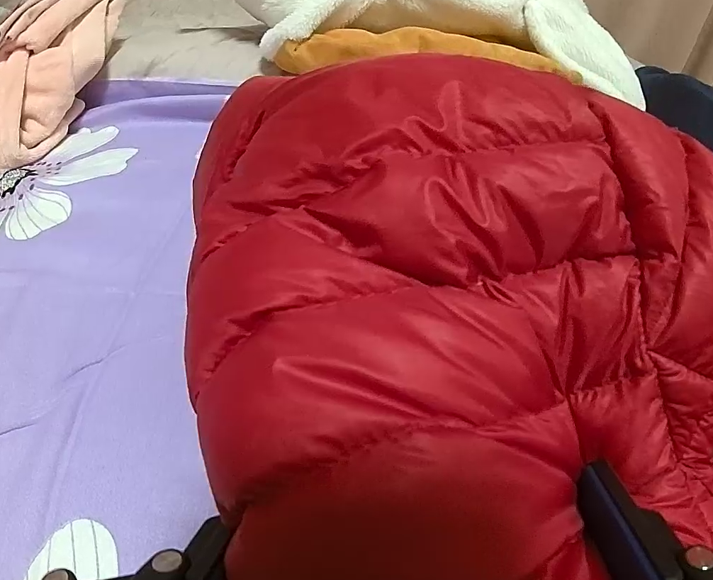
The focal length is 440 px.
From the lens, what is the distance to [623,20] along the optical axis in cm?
85.6

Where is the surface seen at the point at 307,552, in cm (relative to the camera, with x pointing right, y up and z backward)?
(-1.0, -4.4, -6.6)

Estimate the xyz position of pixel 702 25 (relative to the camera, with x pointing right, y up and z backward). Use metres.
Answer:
(0.903, 0.826, -0.787)

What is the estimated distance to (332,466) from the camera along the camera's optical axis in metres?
0.071

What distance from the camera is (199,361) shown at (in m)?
0.096

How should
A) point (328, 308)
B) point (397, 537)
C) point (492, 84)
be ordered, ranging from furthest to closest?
point (492, 84) → point (328, 308) → point (397, 537)

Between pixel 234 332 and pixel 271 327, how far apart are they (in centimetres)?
1.0

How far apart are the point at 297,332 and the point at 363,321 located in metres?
0.013

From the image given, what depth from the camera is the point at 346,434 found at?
7.2cm

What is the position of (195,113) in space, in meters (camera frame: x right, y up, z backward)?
(-0.162, 0.175, -0.388)

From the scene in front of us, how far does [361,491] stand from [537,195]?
7.5 centimetres

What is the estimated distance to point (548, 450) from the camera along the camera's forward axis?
81 mm

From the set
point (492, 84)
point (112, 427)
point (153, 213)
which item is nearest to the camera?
point (492, 84)

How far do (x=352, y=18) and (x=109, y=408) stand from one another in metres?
0.364

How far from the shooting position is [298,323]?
3.33 inches

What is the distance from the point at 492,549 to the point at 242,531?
4.8 centimetres

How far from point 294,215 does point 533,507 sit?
8.1 cm

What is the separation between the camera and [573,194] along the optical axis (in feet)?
0.319

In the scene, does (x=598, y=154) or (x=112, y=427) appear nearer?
(x=598, y=154)

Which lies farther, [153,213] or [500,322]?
[153,213]

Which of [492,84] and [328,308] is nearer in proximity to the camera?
[328,308]

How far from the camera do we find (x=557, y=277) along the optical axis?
98mm

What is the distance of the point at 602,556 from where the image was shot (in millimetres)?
66
